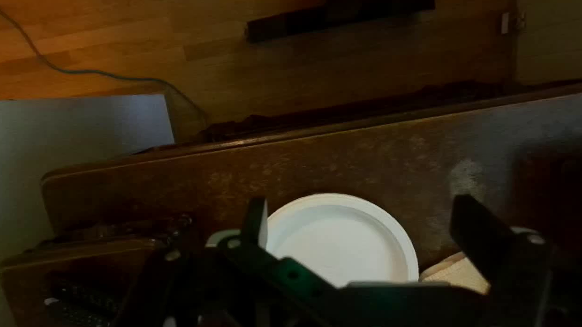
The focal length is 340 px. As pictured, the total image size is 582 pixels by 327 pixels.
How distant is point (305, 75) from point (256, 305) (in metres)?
1.262

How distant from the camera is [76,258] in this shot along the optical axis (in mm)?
441

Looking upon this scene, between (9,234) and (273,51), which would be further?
(273,51)

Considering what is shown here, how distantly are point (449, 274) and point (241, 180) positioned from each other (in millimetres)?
335

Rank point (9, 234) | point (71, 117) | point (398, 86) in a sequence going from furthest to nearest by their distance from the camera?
point (398, 86)
point (71, 117)
point (9, 234)

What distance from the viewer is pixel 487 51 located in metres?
1.192

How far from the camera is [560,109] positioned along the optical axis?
17.91 inches

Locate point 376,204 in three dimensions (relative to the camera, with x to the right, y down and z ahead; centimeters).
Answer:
(12.8, 6.1, 51.2)

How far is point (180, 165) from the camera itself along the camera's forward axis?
0.528 meters

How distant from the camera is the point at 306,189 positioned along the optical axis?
1.691 ft

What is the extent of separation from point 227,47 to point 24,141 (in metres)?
0.821

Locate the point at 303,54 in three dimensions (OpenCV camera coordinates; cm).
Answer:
(4.6, -40.7, 128.6)

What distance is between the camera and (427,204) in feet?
1.654

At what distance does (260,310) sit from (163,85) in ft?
4.608

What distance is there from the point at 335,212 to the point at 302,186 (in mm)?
62

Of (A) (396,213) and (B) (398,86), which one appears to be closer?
(A) (396,213)

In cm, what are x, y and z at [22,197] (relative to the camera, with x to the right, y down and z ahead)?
(-47.0, 6.0, 60.9)

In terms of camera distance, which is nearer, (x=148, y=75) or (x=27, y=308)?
(x=27, y=308)

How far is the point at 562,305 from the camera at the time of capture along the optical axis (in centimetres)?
11.4

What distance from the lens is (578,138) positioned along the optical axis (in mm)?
461

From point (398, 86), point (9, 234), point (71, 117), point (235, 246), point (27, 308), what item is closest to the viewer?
point (235, 246)

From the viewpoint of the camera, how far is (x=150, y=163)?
0.532 metres

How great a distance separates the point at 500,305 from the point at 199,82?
54.40 inches
